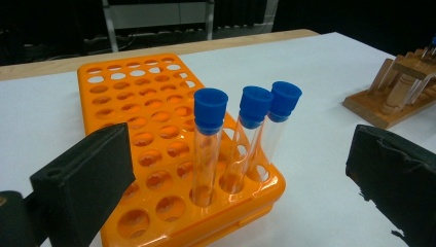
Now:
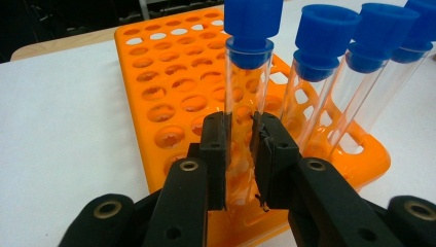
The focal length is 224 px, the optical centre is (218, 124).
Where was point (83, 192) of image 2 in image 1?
hidden
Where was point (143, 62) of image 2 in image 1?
[102, 99]
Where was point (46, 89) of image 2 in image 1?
[1, 116]
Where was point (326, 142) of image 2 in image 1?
[237, 173]
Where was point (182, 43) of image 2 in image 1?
[139, 84]
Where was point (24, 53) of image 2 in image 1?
out of view
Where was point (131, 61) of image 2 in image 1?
[90, 98]
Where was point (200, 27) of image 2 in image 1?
[156, 70]
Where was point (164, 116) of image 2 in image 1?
hidden
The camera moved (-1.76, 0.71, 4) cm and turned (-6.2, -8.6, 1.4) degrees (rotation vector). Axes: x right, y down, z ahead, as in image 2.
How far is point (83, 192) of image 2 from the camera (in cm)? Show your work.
Same point in image 1: hidden, so can't triangulate
Estimated depth ≈ 16.2 cm
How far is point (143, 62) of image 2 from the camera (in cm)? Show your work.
Same point in image 1: (102, 99)
Lens distortion: small
Corrected for the turn = (102, 99) rotated by (6.2, 8.6, -1.4) degrees = (140, 79)
Parallax in y = 79 − 62 = 17 px
Pixels from centre = 79 − 124 = -45 px
Depth = (focal length × move down − pixels from centre × move ahead) ÷ parallax = (224 × 0.71 − (-45) × 4) ÷ 17 = (159.04 − (-180)) ÷ 17 = 339.04 ÷ 17 = 19.9 cm
